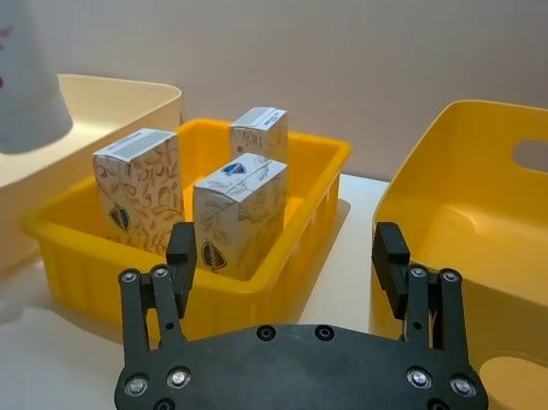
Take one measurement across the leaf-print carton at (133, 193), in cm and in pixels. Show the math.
Physical span ≈ 6.5 cm
Edges: (100, 196), (181, 189)
Span in pixels = √((181 − 100)² + (196 − 189)²) = 81 px
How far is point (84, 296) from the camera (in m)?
0.289
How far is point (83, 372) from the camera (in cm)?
25.9
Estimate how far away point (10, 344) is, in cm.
27.7
